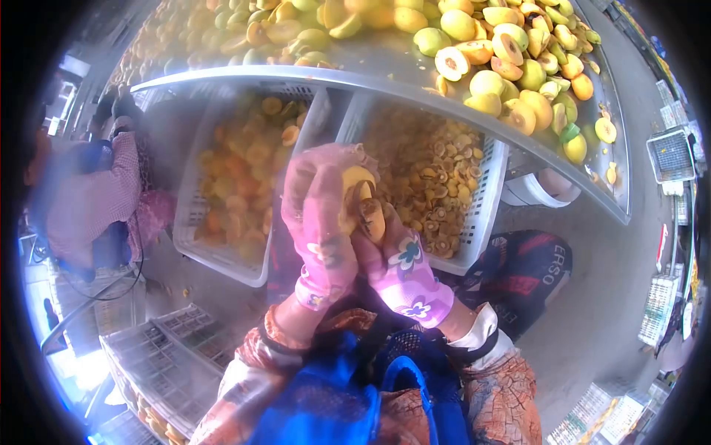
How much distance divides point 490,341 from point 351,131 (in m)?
0.473

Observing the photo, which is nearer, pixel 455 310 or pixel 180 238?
pixel 455 310

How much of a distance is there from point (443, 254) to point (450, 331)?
0.325m

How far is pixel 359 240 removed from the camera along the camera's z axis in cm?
21.1

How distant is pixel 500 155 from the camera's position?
0.419 metres

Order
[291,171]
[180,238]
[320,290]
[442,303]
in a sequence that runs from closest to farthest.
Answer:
[291,171]
[320,290]
[442,303]
[180,238]

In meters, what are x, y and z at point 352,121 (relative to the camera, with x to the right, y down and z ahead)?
(-0.030, -0.236, 0.465)

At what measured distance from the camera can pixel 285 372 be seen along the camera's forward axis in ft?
0.795

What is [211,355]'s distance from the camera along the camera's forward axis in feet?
1.764

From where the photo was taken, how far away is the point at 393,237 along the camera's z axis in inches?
8.12

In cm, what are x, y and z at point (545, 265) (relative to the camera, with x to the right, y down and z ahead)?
(24.6, 5.1, 23.6)

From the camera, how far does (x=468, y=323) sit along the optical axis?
0.232 m

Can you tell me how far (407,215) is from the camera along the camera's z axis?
0.541 metres

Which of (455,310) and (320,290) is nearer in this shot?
(320,290)

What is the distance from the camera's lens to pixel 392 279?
212 mm

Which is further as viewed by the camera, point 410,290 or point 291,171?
point 410,290

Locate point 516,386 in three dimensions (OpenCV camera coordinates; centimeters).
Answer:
(18.8, 19.8, 18.4)

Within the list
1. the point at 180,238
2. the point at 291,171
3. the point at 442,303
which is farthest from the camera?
the point at 180,238

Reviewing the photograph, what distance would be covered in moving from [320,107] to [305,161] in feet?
1.366

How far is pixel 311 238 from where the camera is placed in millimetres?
159

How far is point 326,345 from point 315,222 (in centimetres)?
24.7

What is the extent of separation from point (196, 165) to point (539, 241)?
0.839 metres

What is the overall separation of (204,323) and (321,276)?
2.946 feet
